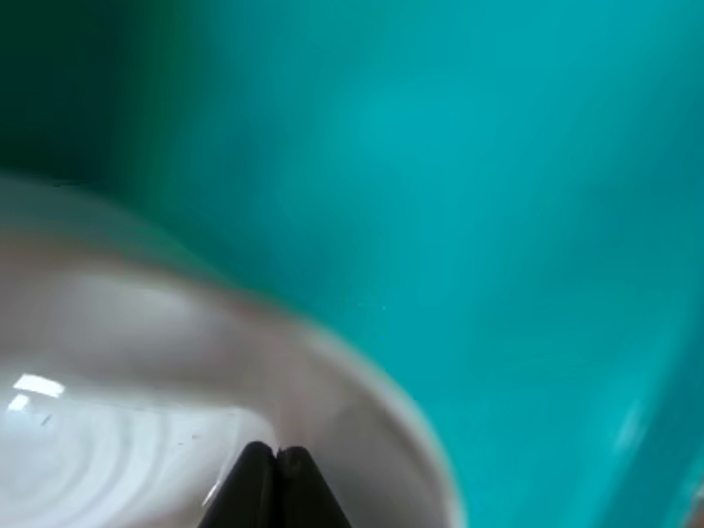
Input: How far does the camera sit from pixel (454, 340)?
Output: 12.4 cm
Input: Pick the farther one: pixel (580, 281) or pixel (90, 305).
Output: Pixel (580, 281)
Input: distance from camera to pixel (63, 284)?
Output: 8.5 cm
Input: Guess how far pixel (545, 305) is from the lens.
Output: 13.1 cm
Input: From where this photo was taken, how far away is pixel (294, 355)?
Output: 10.8 cm
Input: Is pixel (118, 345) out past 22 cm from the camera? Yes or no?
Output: No
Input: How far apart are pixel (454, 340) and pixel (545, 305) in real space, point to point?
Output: 2.3 cm
